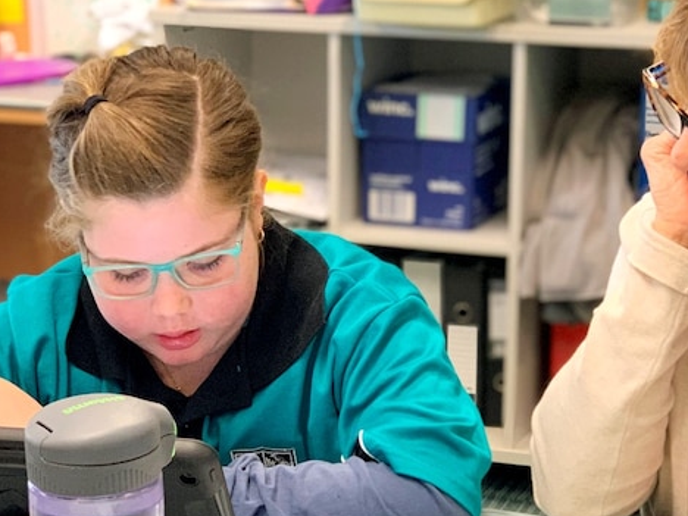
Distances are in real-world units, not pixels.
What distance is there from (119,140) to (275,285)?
0.22 meters

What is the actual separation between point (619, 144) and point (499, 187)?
0.96ft

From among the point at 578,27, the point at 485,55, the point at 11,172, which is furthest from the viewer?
the point at 11,172

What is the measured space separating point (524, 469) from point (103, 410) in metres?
2.07

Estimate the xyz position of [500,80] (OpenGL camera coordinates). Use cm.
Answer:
(32, 36, -286)

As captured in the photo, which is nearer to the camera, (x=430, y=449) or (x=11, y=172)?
(x=430, y=449)

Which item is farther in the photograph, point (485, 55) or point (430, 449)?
point (485, 55)

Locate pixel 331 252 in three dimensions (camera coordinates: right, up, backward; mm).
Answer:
(-13, 6, -1521)

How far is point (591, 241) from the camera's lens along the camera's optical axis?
262 centimetres

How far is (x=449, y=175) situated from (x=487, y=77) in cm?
27

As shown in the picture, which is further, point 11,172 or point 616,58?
point 11,172

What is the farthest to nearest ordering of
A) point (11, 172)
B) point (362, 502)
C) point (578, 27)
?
point (11, 172), point (578, 27), point (362, 502)

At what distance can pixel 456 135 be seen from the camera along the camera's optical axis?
2681 mm

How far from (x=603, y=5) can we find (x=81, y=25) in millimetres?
1454

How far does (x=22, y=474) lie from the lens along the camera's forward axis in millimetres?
1056

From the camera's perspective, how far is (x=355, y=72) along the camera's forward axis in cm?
275

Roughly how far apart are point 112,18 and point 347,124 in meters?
0.83

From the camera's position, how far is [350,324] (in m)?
1.41

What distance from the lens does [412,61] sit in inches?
119

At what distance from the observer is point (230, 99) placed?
1402 millimetres

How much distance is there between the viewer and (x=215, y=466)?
1.02 metres

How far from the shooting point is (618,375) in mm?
1356

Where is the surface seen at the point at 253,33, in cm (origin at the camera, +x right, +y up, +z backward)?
(-19, 49, -307)
